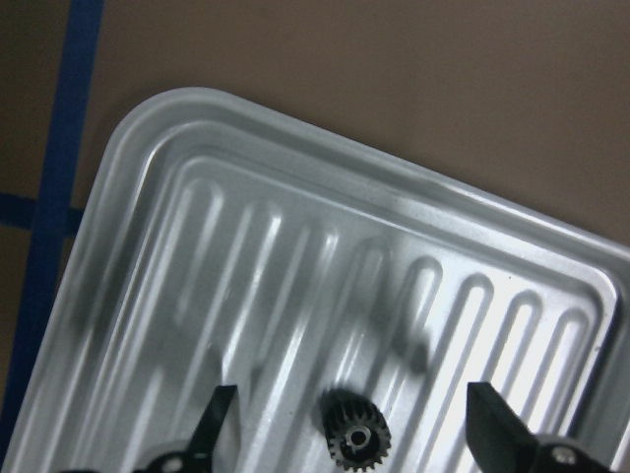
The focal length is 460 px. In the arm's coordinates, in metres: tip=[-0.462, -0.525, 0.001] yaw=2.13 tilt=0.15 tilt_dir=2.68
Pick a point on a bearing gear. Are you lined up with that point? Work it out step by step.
Bearing gear: at (355, 426)
Going straight down, the gripper lands at: (350, 401)
Offset right in the image ≈ 0.001 m
Offset up in the image ≈ -0.006 m
Image right, in the arm's axes = (cos(yaw), sin(yaw)) = (cos(2.13), sin(2.13)) = (-0.531, 0.848)
Image up, in the arm's axes = (-sin(yaw), cos(yaw)) = (-0.848, -0.531)
Move = offset right * image right + offset up * image up = 0.001 * (-0.531, 0.848) + (-0.006) * (-0.848, -0.531) = (0.005, 0.004) m
Target = tip + move = (-0.462, -0.525) + (0.005, 0.004) = (-0.457, -0.521) m
Length of the move = sqrt(0.005^2 + 0.004^2) = 0.006 m
Lined up (within 0.02 m)? 0.006 < 0.02, so yes
